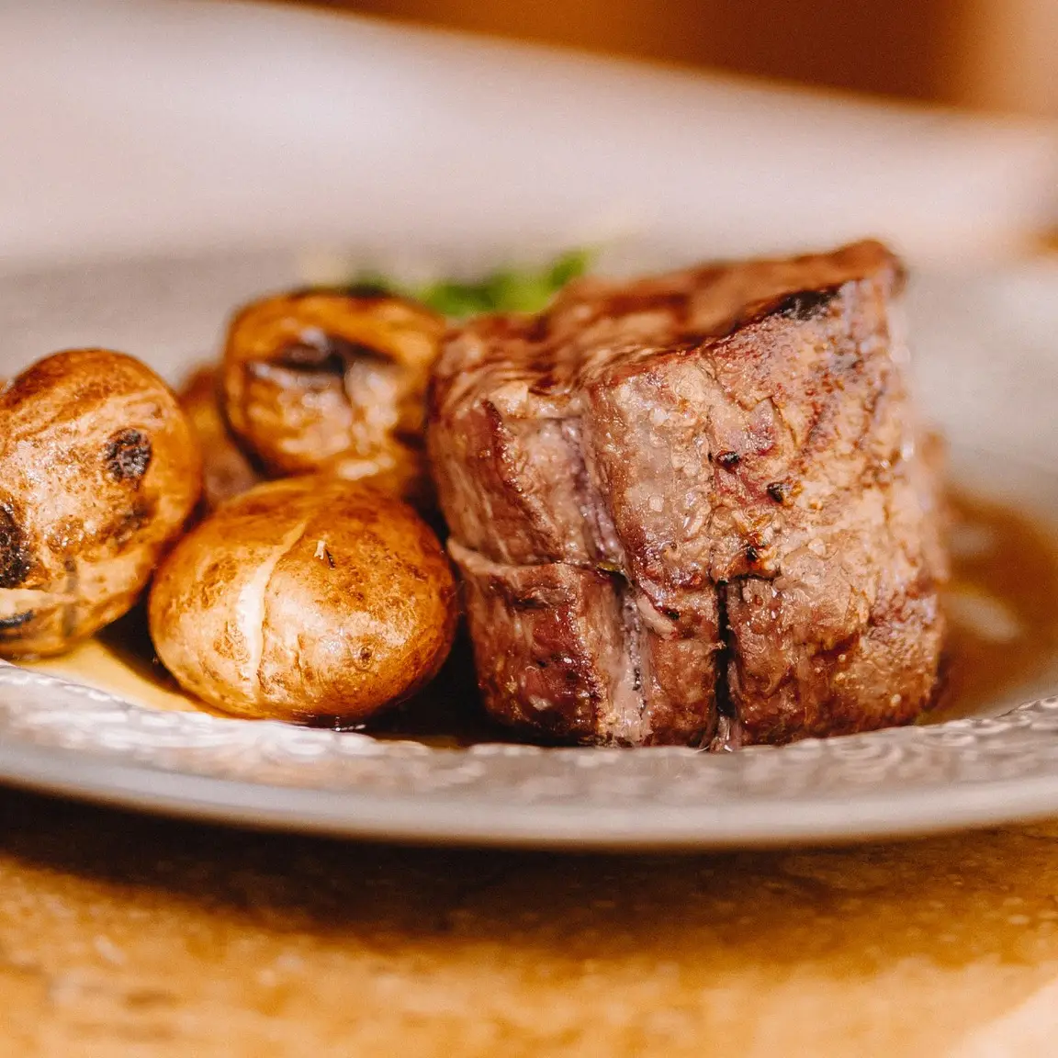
| the point at (208, 665) z distance from camera | 256 millimeters. |
| the small roasted potato at (305, 603) z distance from camera | 254 millimeters. |
| the point at (349, 706) z distance from camera | 258 millimeters. |
| the steak at (694, 505) z distance from camera | 252 millimeters. |
| the point at (622, 462) z distance from camera | 252 millimeters. |
| the point at (900, 601) z distance from camera | 264 millimeters. |
